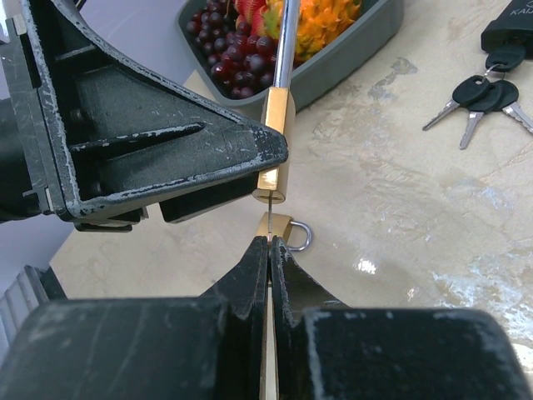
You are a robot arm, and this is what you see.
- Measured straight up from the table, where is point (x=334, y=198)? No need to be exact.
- Its height is 0 inches.
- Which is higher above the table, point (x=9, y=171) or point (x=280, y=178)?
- Point (x=9, y=171) is higher.
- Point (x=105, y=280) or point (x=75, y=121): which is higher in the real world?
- Point (x=75, y=121) is higher.
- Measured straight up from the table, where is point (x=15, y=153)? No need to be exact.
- Its height is 9 inches.
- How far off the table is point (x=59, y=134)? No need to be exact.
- It's 9 inches up.
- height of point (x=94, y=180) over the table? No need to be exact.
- It's 8 inches up.
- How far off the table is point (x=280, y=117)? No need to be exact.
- It's 7 inches up.
